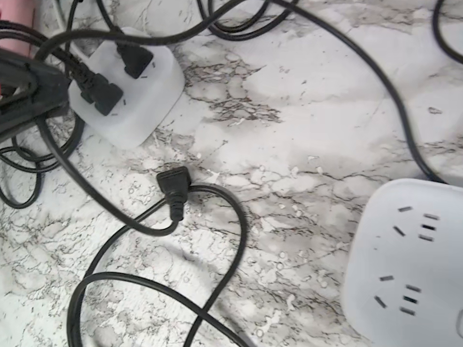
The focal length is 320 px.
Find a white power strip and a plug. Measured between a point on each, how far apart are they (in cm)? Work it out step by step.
White power strip: at (150, 92), depth ~ 29.4 cm
Plug: at (137, 56), depth ~ 30.1 cm
Offset across the image ~ 3.6 cm
Depth offset = 30.1 - 29.4 = 0.7 cm
Total distance = sqrt(offset across the image**2 + depth offset**2) = sqrt(3.6**2 + 0.7**2) = 3.7 cm
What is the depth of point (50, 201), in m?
0.336
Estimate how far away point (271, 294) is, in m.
0.241
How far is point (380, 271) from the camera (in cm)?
19.6
